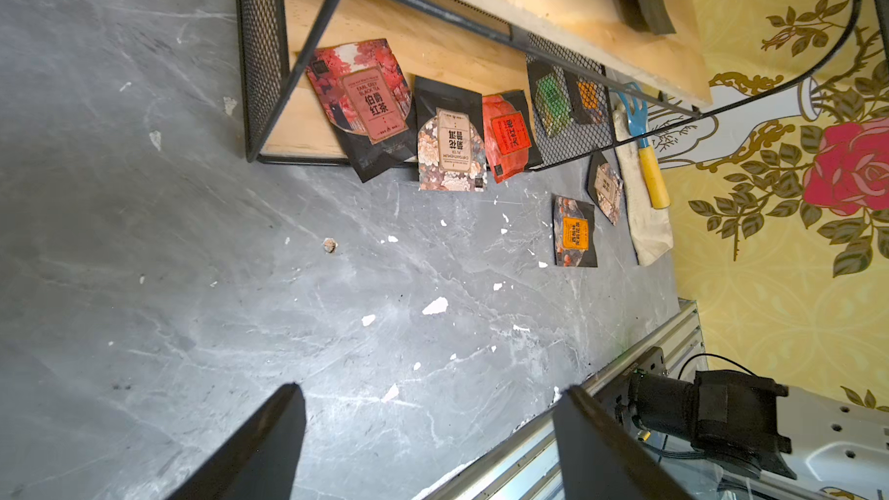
claw alignment to the beige tea bag @ <451, 143>: 2 centimetres to the right / 1 centimetre up
fingertip distance (the red-pink tea bag @ <365, 104>): 20 centimetres
lens-to-beige tea bag @ <451, 143> distance: 28 centimetres
sideways move to the orange-label tea bag @ <576, 232>: 19 centimetres to the right
end effector to the orange-label tea bag @ <576, 232> axial: 30 centimetres
